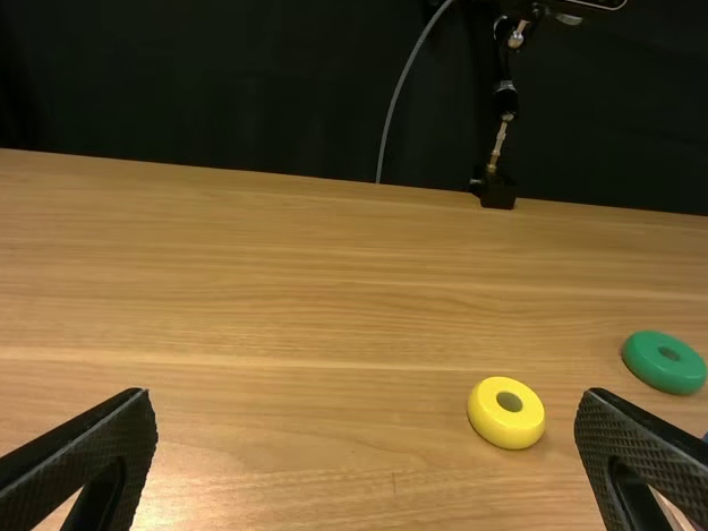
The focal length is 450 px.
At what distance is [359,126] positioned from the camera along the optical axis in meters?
0.634

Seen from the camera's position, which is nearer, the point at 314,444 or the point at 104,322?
the point at 314,444

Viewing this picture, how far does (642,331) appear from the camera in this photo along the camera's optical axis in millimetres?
366

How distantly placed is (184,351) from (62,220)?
22.9 cm

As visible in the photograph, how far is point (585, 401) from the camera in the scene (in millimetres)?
79

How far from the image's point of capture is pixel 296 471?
242 millimetres

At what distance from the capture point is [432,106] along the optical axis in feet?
2.065

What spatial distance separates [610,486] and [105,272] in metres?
0.389

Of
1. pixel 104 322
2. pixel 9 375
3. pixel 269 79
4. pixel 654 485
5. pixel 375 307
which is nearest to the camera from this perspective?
pixel 654 485

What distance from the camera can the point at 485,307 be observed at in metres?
0.401

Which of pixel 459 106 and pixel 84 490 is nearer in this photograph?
pixel 84 490

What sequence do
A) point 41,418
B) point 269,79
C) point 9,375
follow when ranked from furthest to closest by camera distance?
1. point 269,79
2. point 9,375
3. point 41,418

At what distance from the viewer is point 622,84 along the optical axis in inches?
25.41

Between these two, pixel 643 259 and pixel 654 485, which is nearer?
pixel 654 485

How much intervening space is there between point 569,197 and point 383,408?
1.956 ft

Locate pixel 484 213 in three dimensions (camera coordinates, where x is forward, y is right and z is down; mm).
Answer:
(583, 172, -69)

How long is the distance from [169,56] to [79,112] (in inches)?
5.87

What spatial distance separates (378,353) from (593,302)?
0.788ft

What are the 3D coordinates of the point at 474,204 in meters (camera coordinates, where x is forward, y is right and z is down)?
(0.605, 0.164, -0.084)

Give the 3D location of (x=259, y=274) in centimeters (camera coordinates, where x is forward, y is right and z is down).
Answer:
(39.5, -8.4, 0.8)

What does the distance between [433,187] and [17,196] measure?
0.530 metres

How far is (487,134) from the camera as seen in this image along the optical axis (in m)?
0.659

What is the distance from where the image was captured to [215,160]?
2.105 feet
